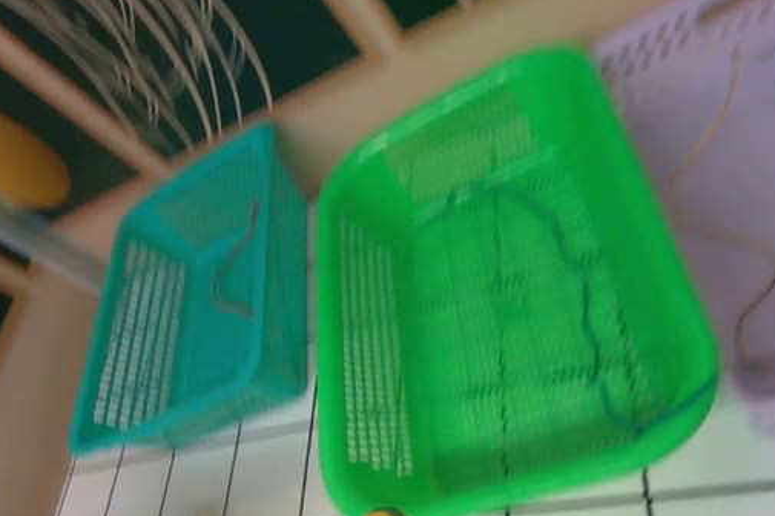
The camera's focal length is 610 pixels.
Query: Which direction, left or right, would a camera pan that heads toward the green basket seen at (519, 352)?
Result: right
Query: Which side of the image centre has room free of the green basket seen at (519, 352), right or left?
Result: left
